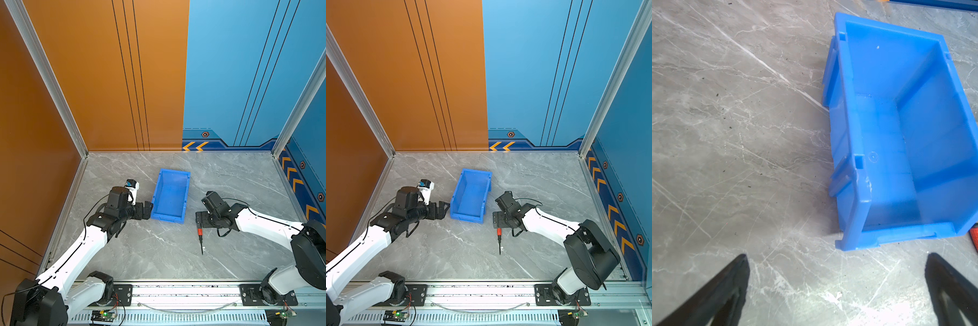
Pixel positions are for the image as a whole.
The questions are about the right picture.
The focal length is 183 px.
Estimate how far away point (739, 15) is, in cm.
31.5
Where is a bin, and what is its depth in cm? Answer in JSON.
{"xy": [873, 70], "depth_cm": 27.3}
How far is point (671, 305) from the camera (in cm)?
17.6
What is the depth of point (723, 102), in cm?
25.6
